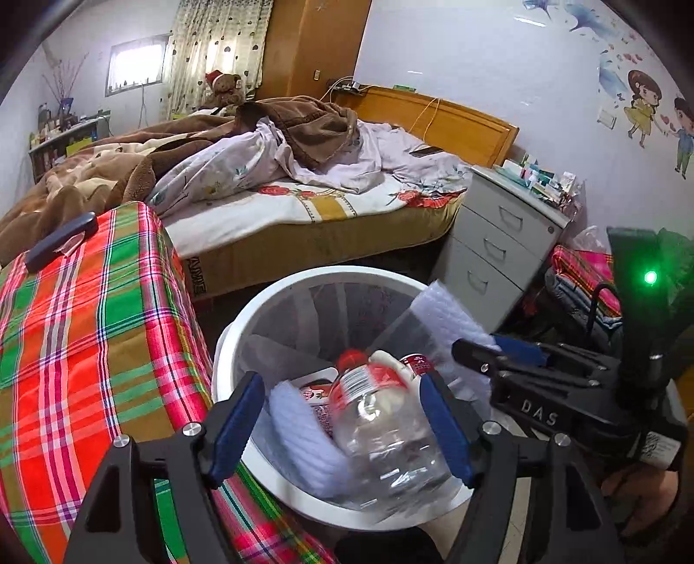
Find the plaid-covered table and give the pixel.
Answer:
(87, 329)

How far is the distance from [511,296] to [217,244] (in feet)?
3.064

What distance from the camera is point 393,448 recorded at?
0.487 ft

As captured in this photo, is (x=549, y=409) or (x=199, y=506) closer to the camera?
(x=199, y=506)

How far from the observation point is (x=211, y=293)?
21.83 inches

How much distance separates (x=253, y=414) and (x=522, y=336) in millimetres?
1118

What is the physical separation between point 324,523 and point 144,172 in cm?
64.8

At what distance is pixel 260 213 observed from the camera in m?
0.566

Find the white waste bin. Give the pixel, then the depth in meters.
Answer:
(226, 347), 0.179 meters

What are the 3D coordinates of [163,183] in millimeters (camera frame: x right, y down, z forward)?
(-400, -268, 445)

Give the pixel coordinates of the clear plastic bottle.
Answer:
[385, 434]

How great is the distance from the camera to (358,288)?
284 millimetres

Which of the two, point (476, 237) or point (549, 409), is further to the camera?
point (476, 237)

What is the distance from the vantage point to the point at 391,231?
0.790 metres

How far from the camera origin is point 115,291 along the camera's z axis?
19.7 centimetres

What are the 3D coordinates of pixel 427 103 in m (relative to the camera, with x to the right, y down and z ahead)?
(0.465, -1.124, 1.131)

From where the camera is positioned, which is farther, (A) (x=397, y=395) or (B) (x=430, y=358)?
(B) (x=430, y=358)

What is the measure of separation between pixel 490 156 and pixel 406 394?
126.3cm

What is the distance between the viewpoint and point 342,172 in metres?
0.800

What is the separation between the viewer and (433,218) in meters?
0.868
